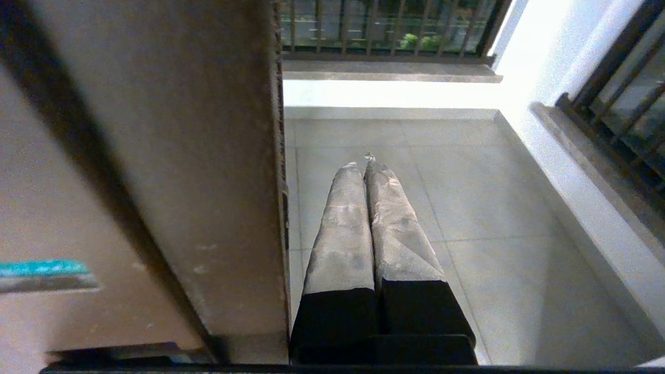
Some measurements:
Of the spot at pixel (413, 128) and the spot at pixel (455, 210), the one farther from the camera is the spot at pixel (413, 128).
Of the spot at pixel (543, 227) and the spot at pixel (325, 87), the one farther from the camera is the spot at pixel (325, 87).
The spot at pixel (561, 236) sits 1.43 meters from the camera.
